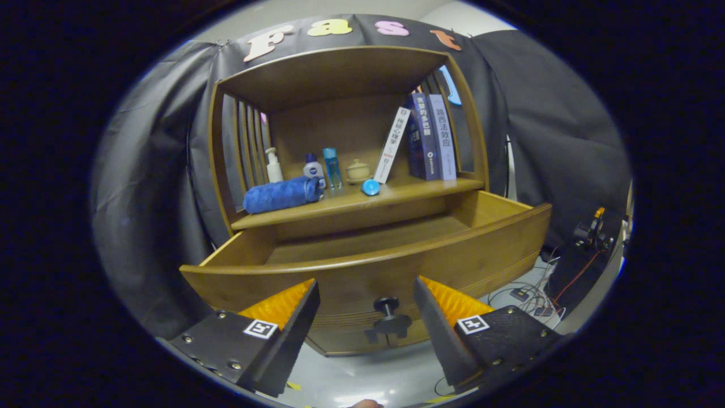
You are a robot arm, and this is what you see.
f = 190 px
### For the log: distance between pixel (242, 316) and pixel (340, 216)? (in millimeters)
That's roughly 422 millimeters.

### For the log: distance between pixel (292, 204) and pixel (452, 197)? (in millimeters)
That's roughly 387 millimeters.

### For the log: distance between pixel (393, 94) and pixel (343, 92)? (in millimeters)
That's roughly 198 millimeters.

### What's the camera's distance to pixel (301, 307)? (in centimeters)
Somewhere near 9.4 centimeters.

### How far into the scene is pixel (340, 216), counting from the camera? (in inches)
It's about 19.0 inches away.

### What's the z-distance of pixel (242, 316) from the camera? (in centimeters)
Close to 6.5 centimeters.

